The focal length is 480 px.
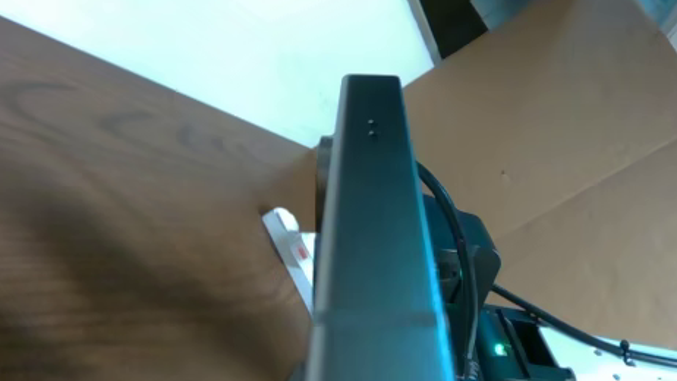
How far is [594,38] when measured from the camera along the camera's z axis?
95.4cm

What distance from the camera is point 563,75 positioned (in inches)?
38.31

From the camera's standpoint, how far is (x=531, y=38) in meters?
1.009

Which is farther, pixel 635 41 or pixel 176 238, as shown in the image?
pixel 635 41

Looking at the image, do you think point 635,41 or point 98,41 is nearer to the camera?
point 98,41

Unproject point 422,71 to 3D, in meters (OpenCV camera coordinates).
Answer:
(0.193, -0.271, 1.091)

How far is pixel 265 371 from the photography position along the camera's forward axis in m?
0.533

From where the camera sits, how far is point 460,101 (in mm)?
1058

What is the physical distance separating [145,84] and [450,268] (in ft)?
1.852

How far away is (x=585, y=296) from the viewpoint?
915 mm

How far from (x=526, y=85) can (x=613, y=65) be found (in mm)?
169

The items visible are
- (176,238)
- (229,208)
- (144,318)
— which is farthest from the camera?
(229,208)

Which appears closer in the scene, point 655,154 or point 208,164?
point 208,164

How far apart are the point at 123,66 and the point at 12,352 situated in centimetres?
42.4

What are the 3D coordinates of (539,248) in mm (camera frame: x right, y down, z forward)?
(419, 120, 960)

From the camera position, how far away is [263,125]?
0.964 m

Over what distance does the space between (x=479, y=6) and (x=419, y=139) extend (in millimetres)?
322

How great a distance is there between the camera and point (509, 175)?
39.36 inches

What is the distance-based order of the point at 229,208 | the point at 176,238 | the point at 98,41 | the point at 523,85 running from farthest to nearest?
the point at 523,85
the point at 229,208
the point at 98,41
the point at 176,238

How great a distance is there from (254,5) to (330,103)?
38.7 cm

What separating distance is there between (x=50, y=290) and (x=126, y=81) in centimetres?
34.4

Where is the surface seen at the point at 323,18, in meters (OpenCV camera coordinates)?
(-0.022, -0.264, 0.751)

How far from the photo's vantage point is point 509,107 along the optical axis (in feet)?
3.322
